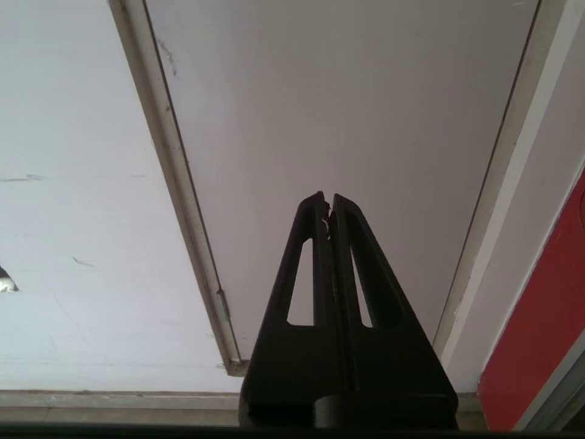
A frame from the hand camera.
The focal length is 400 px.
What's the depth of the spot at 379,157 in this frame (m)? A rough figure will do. I'd say 0.64 m.
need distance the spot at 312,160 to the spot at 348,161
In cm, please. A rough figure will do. The distance is about 6 cm.
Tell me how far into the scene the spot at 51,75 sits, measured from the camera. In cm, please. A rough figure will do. It's about 54 cm away.
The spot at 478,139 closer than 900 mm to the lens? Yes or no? Yes.
